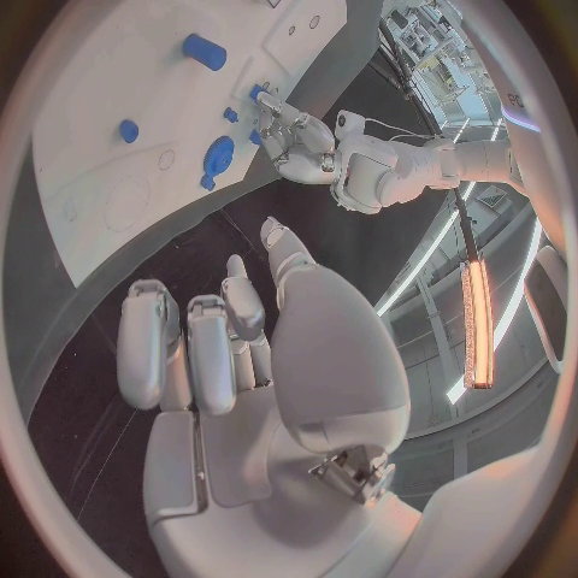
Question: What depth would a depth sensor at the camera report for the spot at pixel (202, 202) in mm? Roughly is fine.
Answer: 301

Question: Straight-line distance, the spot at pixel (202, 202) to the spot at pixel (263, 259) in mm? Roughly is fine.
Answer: 679

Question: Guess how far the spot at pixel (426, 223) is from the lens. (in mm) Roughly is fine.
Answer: 1001

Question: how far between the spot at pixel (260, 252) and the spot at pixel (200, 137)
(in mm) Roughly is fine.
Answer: 800

